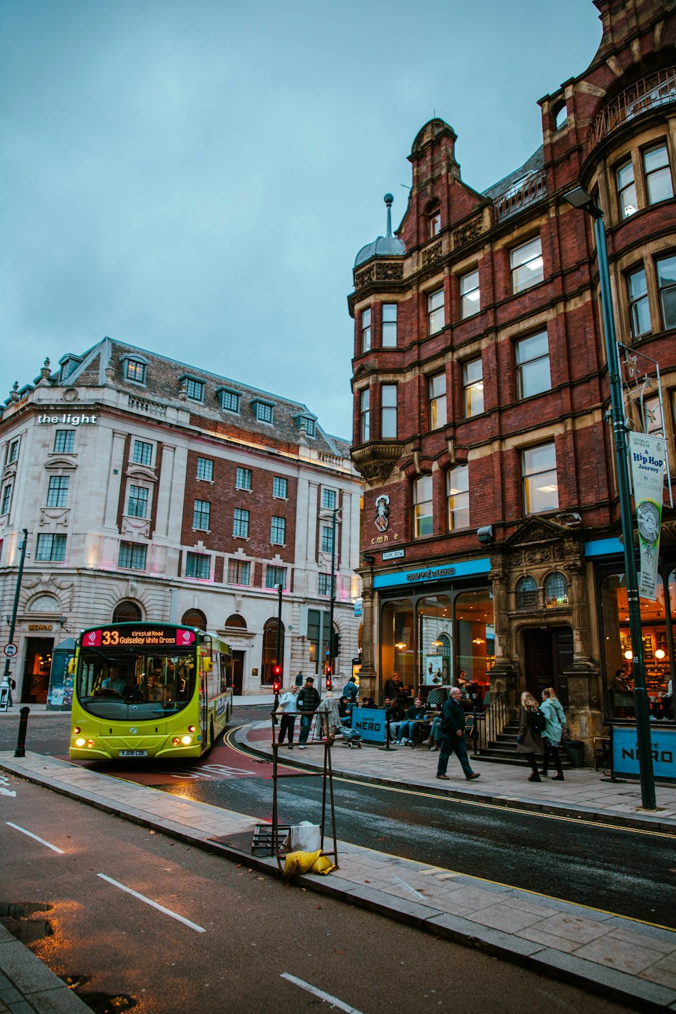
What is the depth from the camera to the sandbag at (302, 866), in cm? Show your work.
Edges: (284, 864), (320, 853)
True size across the view ≈ 36.1 cm
Apparent size = √((320 − 284)² + (864 − 853)²) = 38 px
Focal length ≈ 670 px
Distance = focal length × true size ÷ apparent size = 670 × 36.1 ÷ 38 = 636.5 cm
